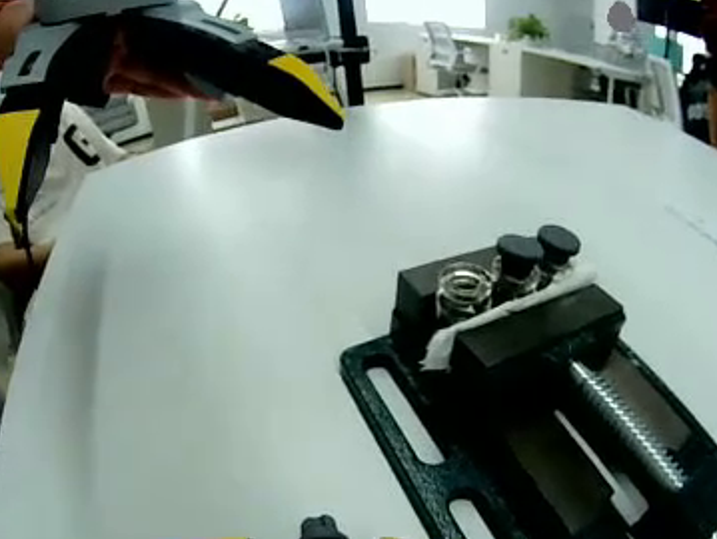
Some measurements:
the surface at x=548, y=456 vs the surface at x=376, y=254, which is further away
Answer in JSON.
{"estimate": "surface at x=376, y=254"}

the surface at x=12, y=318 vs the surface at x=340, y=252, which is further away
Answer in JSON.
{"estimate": "surface at x=12, y=318"}

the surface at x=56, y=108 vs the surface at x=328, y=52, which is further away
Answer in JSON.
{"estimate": "surface at x=328, y=52"}

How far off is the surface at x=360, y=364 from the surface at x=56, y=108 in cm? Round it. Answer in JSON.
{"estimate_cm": 18}

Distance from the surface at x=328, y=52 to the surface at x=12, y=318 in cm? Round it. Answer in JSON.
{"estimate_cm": 83}

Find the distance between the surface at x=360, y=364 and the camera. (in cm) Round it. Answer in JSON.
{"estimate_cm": 18}

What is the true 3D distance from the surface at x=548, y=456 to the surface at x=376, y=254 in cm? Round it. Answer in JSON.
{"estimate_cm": 17}

